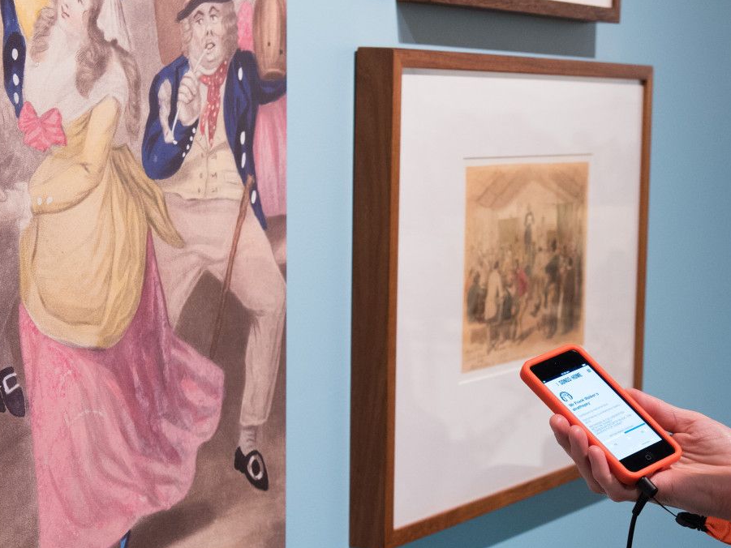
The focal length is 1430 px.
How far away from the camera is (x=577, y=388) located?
1.39 metres

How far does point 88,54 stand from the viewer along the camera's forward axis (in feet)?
3.93

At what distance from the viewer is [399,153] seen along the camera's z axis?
1.53m

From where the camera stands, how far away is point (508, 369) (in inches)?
69.3

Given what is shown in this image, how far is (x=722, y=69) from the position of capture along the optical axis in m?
2.27

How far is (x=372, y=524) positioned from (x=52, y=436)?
1.56ft

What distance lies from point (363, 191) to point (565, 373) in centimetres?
30

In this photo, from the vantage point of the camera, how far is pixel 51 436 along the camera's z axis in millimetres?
1186

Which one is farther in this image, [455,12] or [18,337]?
[455,12]

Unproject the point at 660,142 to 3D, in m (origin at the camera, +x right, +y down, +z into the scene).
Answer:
(0.44, -0.20, 2.11)

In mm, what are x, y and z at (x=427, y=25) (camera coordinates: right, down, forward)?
(71, -280, 1633)

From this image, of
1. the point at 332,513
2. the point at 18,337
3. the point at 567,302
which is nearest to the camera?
the point at 18,337

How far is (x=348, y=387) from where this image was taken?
1.56 metres

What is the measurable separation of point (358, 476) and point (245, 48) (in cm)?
49

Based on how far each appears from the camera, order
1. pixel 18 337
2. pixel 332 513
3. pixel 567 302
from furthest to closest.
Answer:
1. pixel 567 302
2. pixel 332 513
3. pixel 18 337

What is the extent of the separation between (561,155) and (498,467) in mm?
404

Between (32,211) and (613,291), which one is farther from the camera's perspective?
(613,291)

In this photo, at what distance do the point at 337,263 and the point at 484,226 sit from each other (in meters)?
0.25

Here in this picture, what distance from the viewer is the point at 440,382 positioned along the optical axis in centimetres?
165

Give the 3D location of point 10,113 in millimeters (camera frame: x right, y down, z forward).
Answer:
(-268, -122, 1138)

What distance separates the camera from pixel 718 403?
7.67 ft

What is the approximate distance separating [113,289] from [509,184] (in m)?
0.64

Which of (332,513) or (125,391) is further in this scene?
(332,513)
